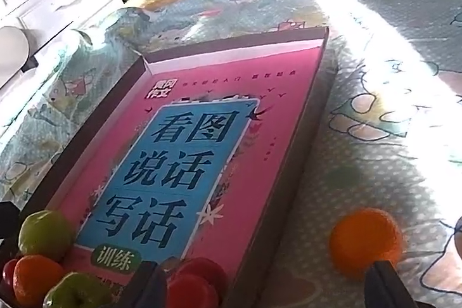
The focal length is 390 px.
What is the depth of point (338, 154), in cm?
26.8
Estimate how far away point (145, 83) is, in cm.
42.6
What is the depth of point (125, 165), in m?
0.330
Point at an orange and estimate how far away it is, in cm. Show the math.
Pixel: (369, 236)
Opposite edges: (331, 259), (398, 226)
Span in pixels = √((398 - 331)² + (259 - 226)²) = 75 px
Actual span ≈ 3.8 cm
Depth = focal length · actual span / span in pixels = 390 · 3.8 / 75 = 19.8 cm
